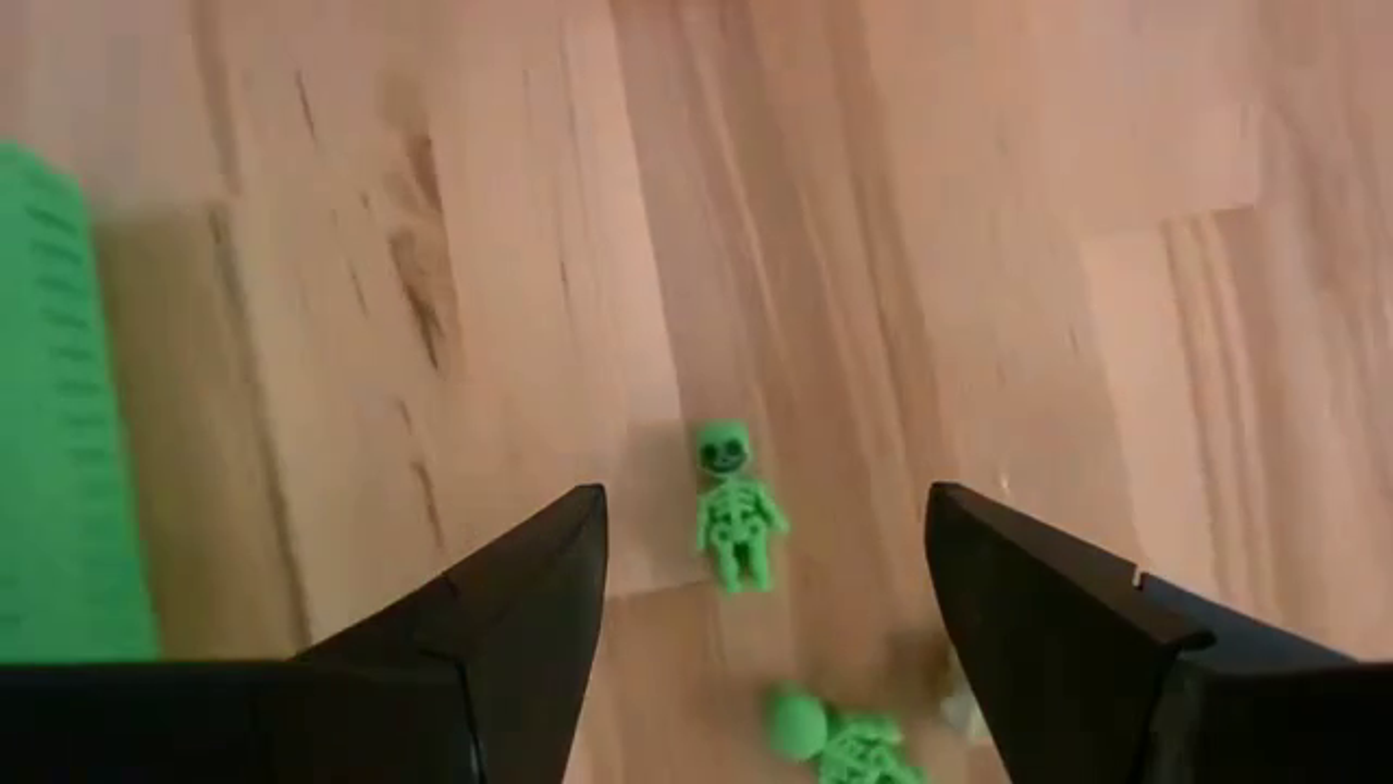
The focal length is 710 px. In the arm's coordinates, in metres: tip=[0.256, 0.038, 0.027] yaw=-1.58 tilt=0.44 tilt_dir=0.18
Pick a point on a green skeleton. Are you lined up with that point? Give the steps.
Green skeleton: pixel (738, 506)
Spot straight below the gripper: (777, 495)
Offset right in the image ≈ -0.007 m
Offset up in the image ≈ -0.001 m
Image right, in the arm's axes = (cos(yaw), sin(yaw)) = (cos(-1.58), sin(-1.58)) = (-0.009, -1.000)
Image up, in the arm's axes = (-sin(yaw), cos(yaw)) = (1.000, -0.009)
Move = offset right × image right + offset up × image up = -0.007 × (-0.009, -1.000) + (-0.001) × (1.000, -0.009) = (-0.001, 0.007) m
Target = tip + move = (0.256, 0.038) + (-0.001, 0.007) = (0.255, 0.045) m
Distance to move = √((-0.001)² + 0.007²) = 0.007 m
Lined up (within 0.02 m)? 0.007 < 0.02, so yes
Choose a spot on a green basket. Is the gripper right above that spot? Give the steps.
Green basket: pixel (53, 414)
Spot straight below the gripper: (777, 495)
Offset right in the image ≈ -0.142 m
Offset up in the image ≈ 0.016 m
Image right, in the arm's axes = (cos(yaw), sin(yaw)) = (cos(-1.58), sin(-1.58)) = (-0.009, -1.000)
Image up, in the arm's axes = (-sin(yaw), cos(yaw)) = (1.000, -0.009)
Move = offset right × image right + offset up × image up = -0.142 × (-0.009, -1.000) + 0.016 × (1.000, -0.009) = (0.017, 0.142) m
Target = tip + move = (0.256, 0.038) + (0.017, 0.142) = (0.273, 0.180) m
Distance to move = √(0.017² + 0.142²) = 0.143 m
Lined up (within 0.02 m)? 0.143 ≥ 0.02, so no
